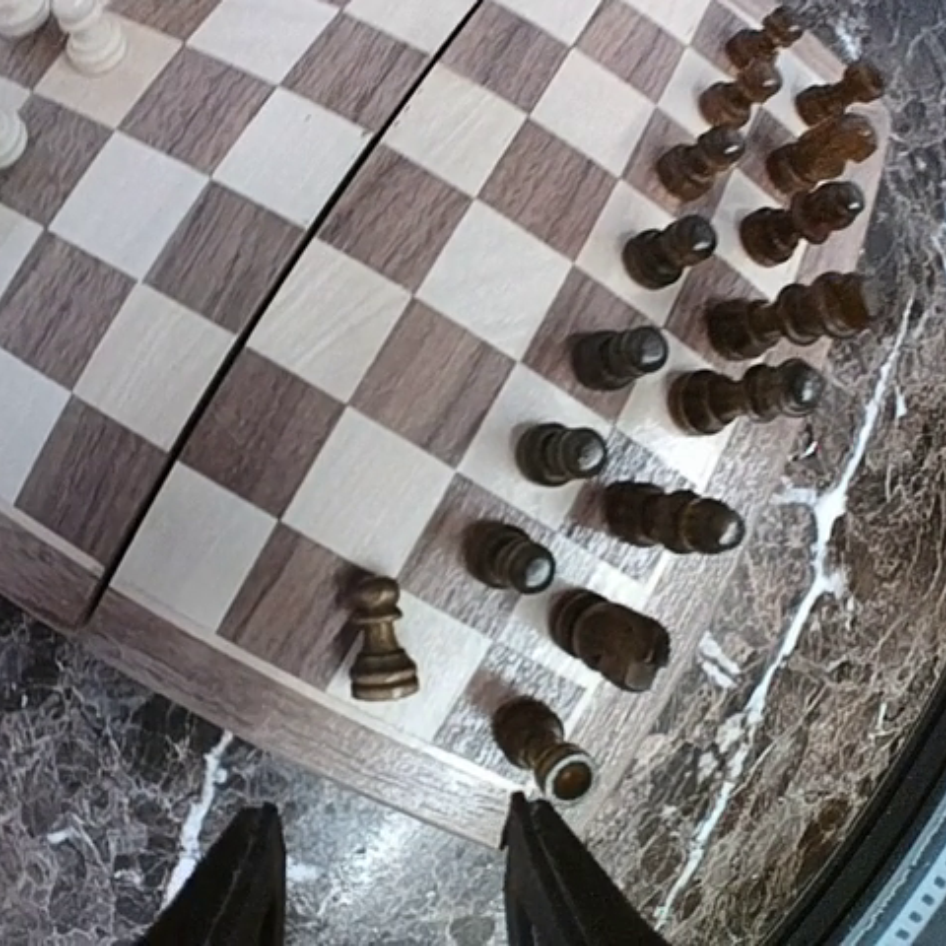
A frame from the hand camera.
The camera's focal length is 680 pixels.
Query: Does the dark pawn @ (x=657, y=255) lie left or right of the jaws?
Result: right
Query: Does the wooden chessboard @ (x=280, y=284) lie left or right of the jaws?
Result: left
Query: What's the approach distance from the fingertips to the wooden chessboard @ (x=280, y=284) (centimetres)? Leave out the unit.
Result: 9.7
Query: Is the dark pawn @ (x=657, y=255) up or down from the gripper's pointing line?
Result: up
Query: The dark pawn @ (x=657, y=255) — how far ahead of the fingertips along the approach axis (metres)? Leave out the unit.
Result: 0.101
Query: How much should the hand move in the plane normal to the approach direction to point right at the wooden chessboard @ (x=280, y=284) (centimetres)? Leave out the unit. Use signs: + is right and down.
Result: [-2.6, -6.6]
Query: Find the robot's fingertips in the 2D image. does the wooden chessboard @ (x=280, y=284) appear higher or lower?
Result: higher
